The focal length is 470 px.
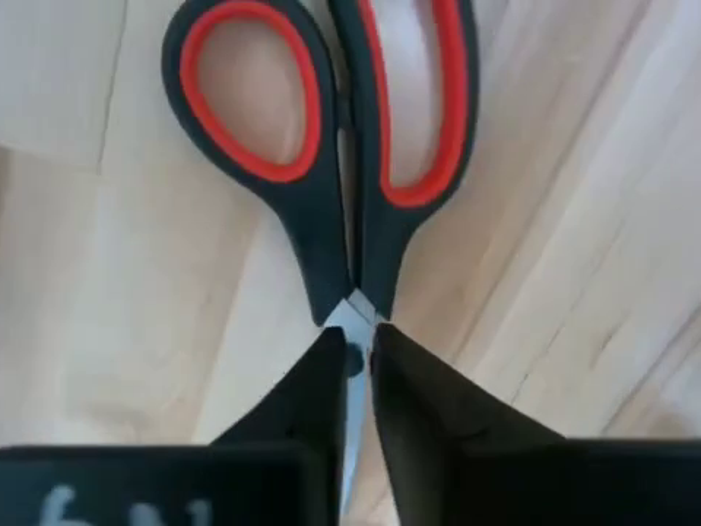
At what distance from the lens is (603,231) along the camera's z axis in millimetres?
164

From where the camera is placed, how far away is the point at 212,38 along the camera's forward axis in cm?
11.3

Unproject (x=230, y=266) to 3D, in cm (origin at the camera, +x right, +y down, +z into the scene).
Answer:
(-3.7, 0.1, 14.2)

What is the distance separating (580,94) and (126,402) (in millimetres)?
172

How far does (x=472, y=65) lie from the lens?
120mm

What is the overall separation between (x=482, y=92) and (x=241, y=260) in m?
0.084

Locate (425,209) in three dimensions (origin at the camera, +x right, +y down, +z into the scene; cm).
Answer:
(2.0, -1.4, 13.0)

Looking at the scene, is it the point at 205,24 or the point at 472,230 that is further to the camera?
the point at 472,230

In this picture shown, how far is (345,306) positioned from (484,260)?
54 millimetres

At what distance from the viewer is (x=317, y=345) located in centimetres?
9.3

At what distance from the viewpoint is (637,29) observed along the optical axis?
135 millimetres

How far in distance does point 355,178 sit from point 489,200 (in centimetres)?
4.7

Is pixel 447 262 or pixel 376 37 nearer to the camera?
pixel 376 37

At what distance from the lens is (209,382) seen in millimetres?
159

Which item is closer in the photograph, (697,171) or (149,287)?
(149,287)

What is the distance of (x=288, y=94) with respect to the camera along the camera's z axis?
0.123 metres

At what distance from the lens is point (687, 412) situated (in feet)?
0.706

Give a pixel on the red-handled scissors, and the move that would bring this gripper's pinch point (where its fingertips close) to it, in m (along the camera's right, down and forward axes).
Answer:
(330, 161), offset (-0.007, -0.045, 0.011)
